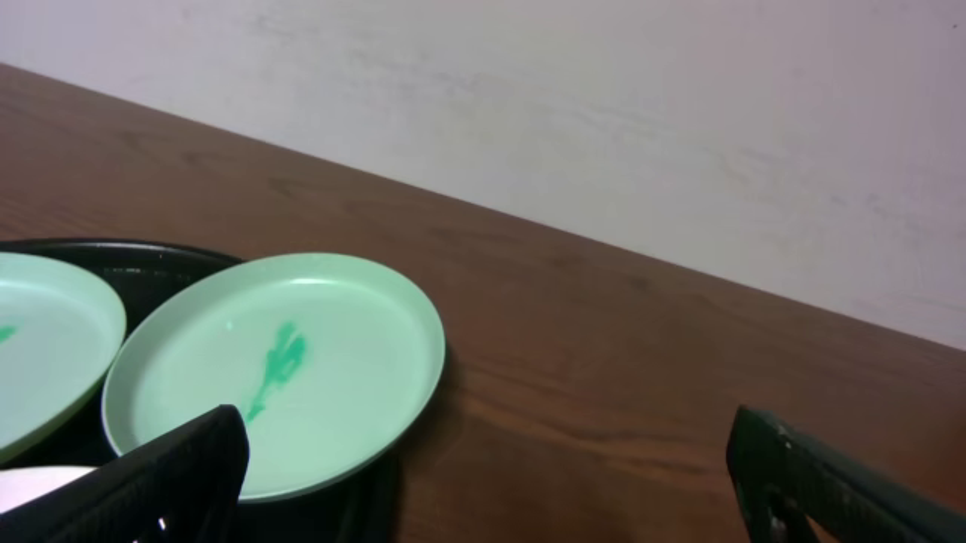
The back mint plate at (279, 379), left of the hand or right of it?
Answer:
Looks like left.
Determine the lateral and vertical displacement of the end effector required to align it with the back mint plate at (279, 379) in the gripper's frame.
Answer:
It's 117 millimeters left and 106 millimeters down in the gripper's frame.
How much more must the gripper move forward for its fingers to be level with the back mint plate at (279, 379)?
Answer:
Roughly 160 millimeters.
